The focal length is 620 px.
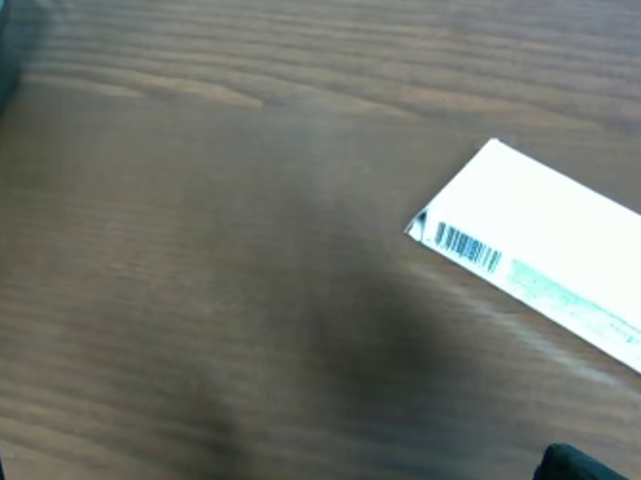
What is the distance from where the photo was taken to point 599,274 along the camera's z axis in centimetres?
22.5

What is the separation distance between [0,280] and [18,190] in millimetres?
47

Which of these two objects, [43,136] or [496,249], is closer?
[496,249]

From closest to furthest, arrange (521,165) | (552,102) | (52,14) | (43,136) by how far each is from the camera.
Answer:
(521,165)
(43,136)
(552,102)
(52,14)

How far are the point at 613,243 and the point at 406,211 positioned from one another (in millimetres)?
78

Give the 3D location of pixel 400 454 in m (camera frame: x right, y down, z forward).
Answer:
(0.026, 0.072, 0.208)

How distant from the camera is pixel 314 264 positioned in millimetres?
249

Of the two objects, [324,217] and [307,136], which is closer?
[324,217]

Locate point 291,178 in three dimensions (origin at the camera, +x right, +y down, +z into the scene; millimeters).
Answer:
(-13, -27, 273)

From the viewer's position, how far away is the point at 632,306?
21.8cm

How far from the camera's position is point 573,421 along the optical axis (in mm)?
218

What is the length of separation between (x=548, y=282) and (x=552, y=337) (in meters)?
0.024

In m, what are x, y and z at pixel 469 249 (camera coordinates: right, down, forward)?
(0.055, 0.004, 0.237)

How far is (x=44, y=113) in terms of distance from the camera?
29.1 centimetres

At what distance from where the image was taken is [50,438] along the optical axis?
204 mm

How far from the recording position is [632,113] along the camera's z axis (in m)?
0.303

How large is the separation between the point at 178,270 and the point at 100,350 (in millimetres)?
44

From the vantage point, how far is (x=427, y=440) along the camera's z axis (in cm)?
21.1

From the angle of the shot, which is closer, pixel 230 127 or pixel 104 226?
pixel 104 226

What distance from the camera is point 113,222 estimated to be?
257mm

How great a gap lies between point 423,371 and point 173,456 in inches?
3.65

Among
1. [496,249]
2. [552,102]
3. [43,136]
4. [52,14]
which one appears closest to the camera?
[496,249]

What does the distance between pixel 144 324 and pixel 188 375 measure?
28 millimetres
